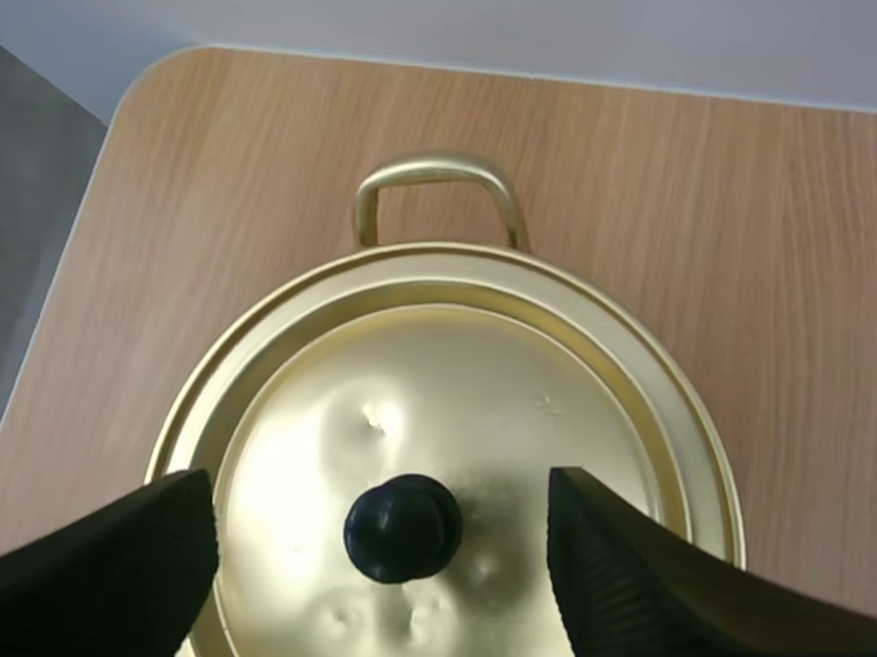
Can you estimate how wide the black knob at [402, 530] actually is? The black knob at [402, 530] has a width of 1.2 inches.
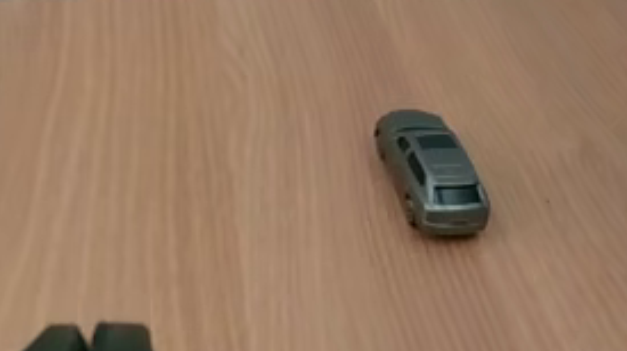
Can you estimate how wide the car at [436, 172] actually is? The car at [436, 172] has a width of 1.1 inches.
